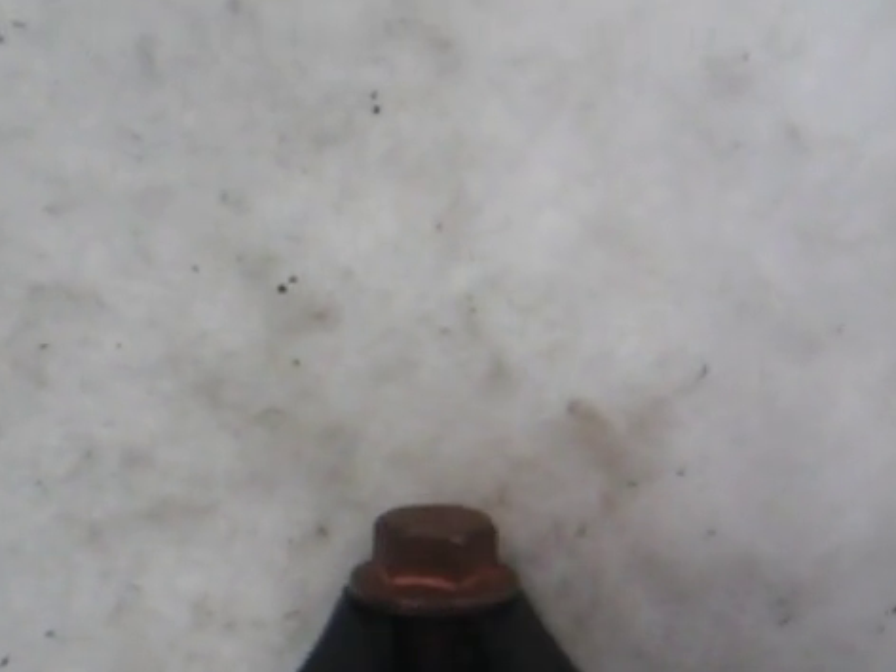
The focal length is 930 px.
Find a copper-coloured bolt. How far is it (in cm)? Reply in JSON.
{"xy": [433, 559], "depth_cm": 10.9}
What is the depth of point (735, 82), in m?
0.12
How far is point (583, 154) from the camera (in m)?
0.12
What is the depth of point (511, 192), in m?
0.12
